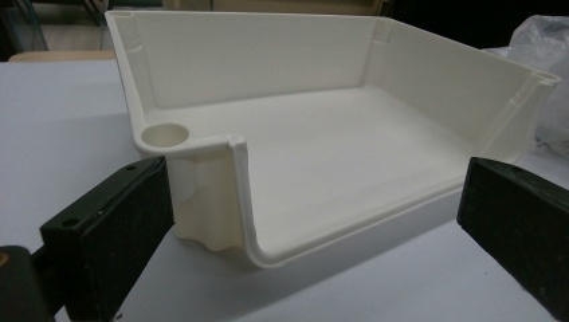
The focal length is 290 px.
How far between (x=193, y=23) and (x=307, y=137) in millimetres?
138

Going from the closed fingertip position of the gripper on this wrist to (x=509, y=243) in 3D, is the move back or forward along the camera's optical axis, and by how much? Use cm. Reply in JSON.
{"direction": "back", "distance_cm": 3.9}

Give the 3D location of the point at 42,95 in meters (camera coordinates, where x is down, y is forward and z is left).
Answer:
(-0.063, 0.280, 0.235)

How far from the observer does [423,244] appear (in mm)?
184

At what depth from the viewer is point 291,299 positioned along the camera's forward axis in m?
0.148

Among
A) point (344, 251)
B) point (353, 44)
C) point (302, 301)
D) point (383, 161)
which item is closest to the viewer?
point (302, 301)

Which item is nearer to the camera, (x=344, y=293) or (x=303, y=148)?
(x=344, y=293)

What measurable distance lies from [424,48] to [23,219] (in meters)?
0.364

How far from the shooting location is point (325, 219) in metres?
0.192

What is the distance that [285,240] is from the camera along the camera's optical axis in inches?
6.90

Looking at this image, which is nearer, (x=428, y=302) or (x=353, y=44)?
(x=428, y=302)

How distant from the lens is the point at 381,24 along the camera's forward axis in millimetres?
336

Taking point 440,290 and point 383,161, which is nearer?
point 440,290

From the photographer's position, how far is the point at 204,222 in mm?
137

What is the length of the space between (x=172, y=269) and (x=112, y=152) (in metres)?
0.121

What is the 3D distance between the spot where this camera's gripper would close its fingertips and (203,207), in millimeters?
51

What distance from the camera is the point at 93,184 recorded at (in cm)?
19.7

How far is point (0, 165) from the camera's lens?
202mm

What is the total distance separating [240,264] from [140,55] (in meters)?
0.183

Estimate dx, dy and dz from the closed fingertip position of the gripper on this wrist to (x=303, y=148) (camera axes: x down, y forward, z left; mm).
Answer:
(-13, 139, -7)

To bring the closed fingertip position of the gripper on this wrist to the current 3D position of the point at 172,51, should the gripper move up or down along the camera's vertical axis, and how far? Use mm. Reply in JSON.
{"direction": "up", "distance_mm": 96}

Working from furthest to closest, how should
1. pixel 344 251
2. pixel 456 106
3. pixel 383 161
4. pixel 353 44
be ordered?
pixel 353 44, pixel 456 106, pixel 383 161, pixel 344 251

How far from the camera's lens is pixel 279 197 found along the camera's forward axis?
7.98 inches

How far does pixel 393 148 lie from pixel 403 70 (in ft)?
0.393

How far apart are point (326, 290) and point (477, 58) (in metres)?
0.248

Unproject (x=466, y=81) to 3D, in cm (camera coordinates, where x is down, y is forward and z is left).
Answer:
(-7.6, 27.4, -17.2)

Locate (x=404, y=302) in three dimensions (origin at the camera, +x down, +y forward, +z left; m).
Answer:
(0.074, 0.152, -0.063)
